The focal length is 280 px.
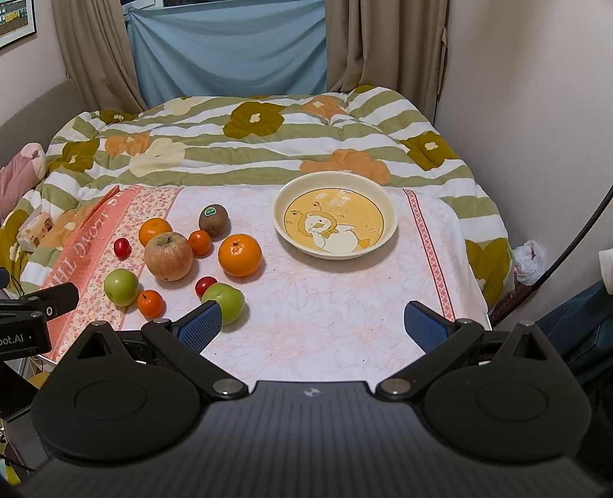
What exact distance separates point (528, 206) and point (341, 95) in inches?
40.12

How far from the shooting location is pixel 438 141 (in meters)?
0.971

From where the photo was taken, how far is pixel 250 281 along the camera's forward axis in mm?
391

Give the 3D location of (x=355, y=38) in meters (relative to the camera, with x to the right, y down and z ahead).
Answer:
(0.206, -0.906, 1.073)

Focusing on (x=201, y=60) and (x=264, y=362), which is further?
(x=201, y=60)

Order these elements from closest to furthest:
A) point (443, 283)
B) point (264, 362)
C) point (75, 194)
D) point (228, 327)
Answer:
point (264, 362) → point (228, 327) → point (443, 283) → point (75, 194)

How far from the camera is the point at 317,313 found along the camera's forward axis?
358 millimetres

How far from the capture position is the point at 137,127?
3.715 ft

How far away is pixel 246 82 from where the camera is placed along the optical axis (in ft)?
4.795

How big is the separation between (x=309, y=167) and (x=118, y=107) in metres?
1.360

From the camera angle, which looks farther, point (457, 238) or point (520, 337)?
point (457, 238)

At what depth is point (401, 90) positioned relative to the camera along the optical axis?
1.372 m

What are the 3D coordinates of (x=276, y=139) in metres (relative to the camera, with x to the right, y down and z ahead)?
(-0.124, -0.347, 0.985)

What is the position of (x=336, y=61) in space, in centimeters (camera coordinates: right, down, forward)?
(13.0, -87.6, 124.9)

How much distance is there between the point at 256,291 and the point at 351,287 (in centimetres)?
13.1

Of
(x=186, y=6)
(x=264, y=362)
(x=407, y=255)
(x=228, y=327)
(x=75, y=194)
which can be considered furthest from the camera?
(x=186, y=6)

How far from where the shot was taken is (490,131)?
3.190 feet

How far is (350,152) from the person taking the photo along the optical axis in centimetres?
93.7

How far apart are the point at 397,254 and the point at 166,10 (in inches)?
67.87

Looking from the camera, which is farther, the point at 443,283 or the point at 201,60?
the point at 201,60

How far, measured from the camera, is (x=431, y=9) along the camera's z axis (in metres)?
1.008

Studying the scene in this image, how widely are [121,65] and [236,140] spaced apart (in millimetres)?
1000

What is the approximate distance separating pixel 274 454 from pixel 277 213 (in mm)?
426
